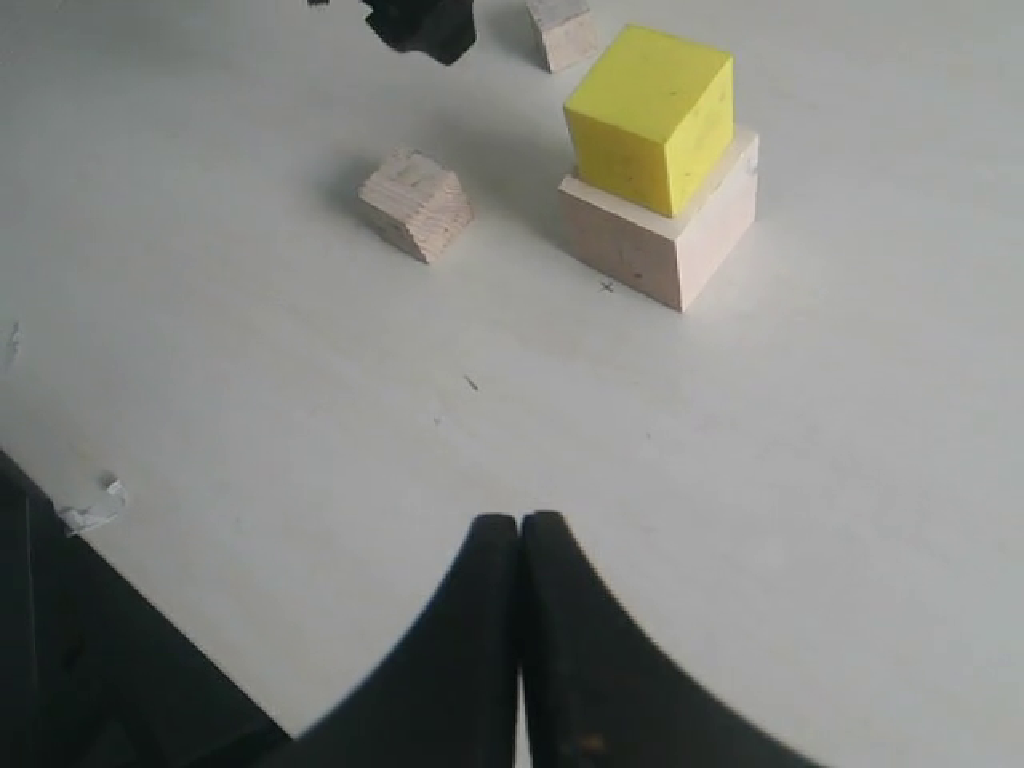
The true width of the yellow cube at <648, 116> is 0.09 m.
The vector from the tiny pale wooden cube at <564, 23> to the grained light-wood cube at <663, 256> has a length of 0.23 m.
